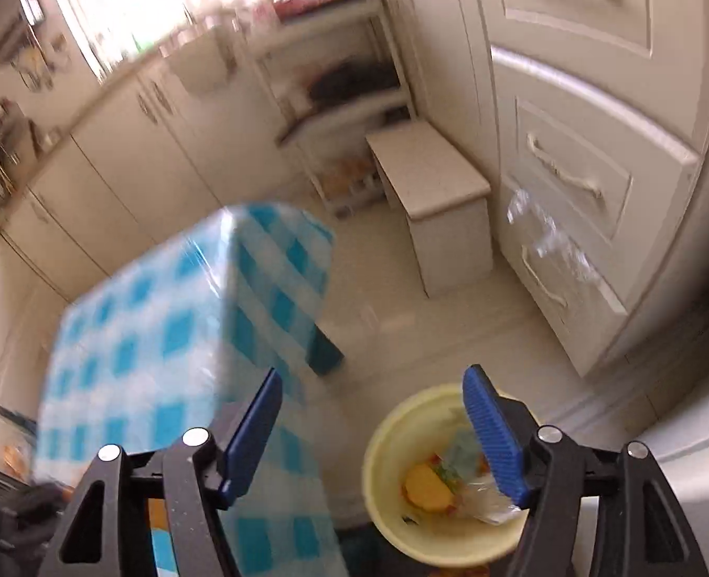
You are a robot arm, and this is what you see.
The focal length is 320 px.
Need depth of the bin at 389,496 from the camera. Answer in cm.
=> 34.4cm
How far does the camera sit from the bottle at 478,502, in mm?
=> 399mm
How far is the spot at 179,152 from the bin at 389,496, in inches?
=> 45.5in
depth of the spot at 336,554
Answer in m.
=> 0.318m
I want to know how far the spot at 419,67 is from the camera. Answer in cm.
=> 62.9cm
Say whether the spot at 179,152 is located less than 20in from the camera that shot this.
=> No
